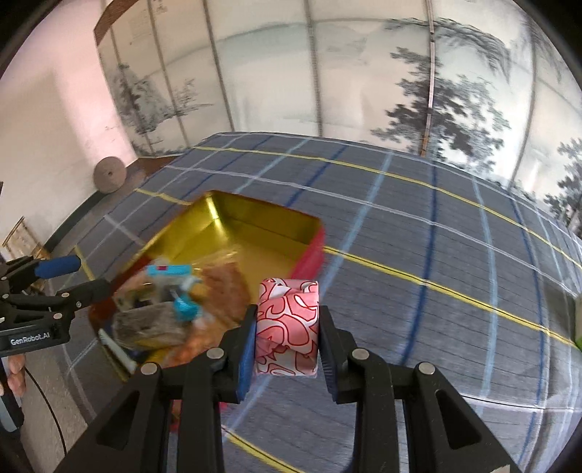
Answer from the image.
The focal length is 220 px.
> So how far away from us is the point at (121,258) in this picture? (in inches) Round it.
12 in from the camera.
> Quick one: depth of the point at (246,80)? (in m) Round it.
0.85 m, roughly.
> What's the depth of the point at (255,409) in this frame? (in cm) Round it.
I'd say 15 cm.
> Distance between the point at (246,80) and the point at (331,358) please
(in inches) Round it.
About 47 in, straight-line.
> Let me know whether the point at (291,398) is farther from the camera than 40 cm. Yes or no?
No
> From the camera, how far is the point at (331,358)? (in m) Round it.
Around 0.08 m.
